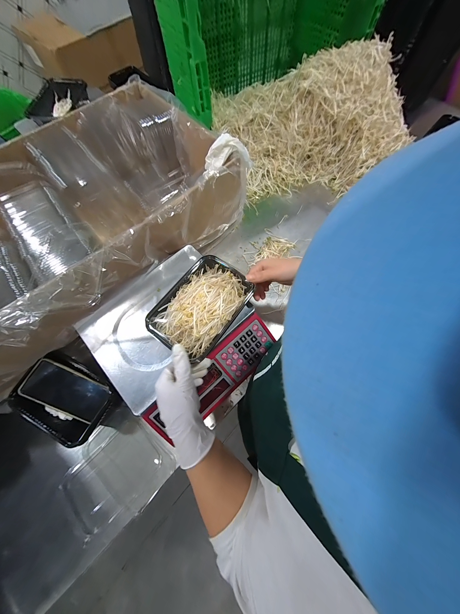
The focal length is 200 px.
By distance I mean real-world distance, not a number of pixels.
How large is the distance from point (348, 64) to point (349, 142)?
0.17 meters

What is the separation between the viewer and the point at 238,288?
375 mm

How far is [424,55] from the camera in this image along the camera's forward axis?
0.66 meters

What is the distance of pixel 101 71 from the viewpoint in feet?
3.93

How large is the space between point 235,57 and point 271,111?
374mm

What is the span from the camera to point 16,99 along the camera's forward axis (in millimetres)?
1192

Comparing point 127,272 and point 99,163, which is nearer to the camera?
point 127,272

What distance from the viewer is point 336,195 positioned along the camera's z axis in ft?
2.12

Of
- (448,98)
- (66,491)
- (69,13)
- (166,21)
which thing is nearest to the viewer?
(66,491)

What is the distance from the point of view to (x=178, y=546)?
3.144 ft

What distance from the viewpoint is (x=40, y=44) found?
1.05 meters

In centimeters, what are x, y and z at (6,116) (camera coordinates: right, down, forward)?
(-133.0, -113.1, 120.3)

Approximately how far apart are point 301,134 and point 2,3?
6.055ft

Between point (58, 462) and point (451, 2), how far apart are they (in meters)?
1.49

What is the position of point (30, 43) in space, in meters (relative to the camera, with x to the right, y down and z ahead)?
(-1.086, -1.431, 1.102)

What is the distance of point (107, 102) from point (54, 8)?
62.64 inches

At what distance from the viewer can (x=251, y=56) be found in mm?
755

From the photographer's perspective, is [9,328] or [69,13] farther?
[69,13]

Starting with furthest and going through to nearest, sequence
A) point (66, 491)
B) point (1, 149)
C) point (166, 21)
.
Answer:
point (166, 21), point (1, 149), point (66, 491)

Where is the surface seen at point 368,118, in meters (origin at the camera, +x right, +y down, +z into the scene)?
(0.386, -0.522, 0.563)

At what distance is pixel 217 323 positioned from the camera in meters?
0.34

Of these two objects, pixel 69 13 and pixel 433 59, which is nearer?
pixel 433 59

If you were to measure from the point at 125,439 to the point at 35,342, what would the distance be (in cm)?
25.8
